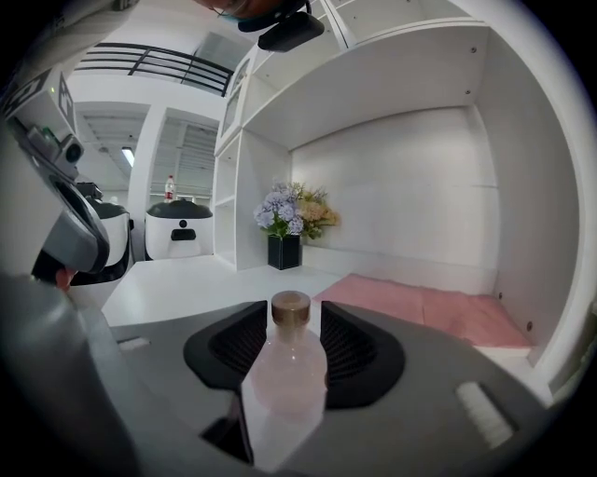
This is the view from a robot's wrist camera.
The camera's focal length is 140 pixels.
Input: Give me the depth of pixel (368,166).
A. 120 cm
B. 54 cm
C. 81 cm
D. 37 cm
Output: D.
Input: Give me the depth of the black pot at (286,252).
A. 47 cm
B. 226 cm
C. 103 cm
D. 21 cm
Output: A.
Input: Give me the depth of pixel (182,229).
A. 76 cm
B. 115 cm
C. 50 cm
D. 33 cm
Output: A.
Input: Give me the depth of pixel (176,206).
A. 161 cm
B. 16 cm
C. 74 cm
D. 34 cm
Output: C.
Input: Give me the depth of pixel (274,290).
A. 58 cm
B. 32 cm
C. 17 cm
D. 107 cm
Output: B.
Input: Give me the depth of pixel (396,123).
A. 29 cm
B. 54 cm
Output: A.
